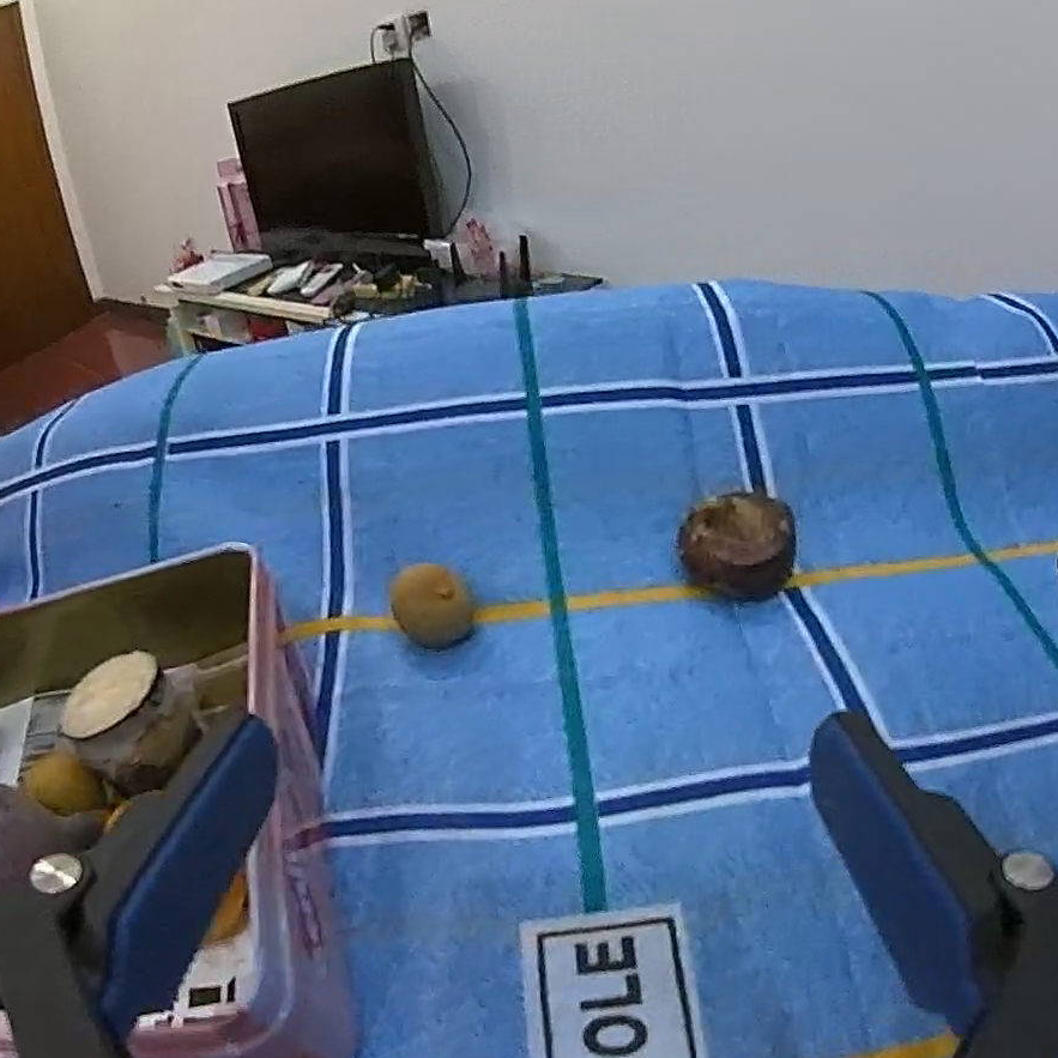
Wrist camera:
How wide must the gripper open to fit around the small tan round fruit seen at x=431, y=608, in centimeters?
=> Maybe 2.5 centimeters.
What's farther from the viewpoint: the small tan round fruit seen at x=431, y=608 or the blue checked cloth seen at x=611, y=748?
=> the small tan round fruit
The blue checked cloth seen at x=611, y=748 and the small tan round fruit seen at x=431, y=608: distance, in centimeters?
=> It's about 7.3 centimeters.
